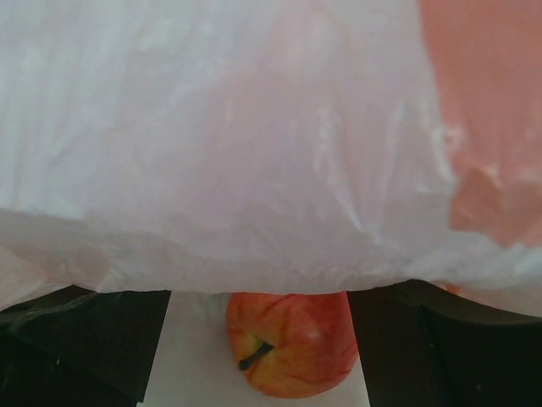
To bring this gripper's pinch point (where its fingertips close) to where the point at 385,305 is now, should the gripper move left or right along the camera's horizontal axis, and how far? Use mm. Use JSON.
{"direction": "right", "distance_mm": 38}

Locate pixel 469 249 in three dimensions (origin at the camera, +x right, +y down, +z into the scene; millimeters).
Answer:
(44, 10, 74)

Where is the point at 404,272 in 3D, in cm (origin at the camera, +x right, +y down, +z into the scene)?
(3.2, 1.6, 8.0)

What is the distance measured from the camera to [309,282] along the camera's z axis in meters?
0.08

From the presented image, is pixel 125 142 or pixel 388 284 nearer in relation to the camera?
pixel 125 142

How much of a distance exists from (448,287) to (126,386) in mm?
97

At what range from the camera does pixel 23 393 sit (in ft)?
0.20

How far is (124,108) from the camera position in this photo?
62mm

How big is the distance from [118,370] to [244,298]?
0.07 metres

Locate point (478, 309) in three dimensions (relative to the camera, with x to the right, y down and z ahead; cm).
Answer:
(4.6, 2.3, 7.3)

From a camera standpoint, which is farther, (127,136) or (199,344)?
(199,344)

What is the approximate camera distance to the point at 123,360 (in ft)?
0.32

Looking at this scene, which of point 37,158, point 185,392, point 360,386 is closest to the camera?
point 37,158

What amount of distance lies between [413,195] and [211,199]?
0.04 meters

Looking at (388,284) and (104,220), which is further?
(388,284)

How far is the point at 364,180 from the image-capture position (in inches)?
2.56

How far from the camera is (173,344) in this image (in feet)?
0.55

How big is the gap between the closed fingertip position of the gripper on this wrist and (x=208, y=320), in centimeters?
6.0

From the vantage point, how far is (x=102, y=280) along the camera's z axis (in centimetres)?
8.2

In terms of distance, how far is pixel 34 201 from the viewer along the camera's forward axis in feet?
0.20

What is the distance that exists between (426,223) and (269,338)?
10.0cm

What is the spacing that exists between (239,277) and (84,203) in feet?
0.12

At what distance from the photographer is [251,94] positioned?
0.06m

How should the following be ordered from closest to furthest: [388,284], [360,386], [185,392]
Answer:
[388,284] < [185,392] < [360,386]

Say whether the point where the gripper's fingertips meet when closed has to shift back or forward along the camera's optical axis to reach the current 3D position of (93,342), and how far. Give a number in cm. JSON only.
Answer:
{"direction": "back", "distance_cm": 6.8}

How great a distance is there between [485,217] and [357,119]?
0.115ft

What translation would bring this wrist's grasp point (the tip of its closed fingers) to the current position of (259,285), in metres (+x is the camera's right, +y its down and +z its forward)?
(0.003, 0.000, -0.068)
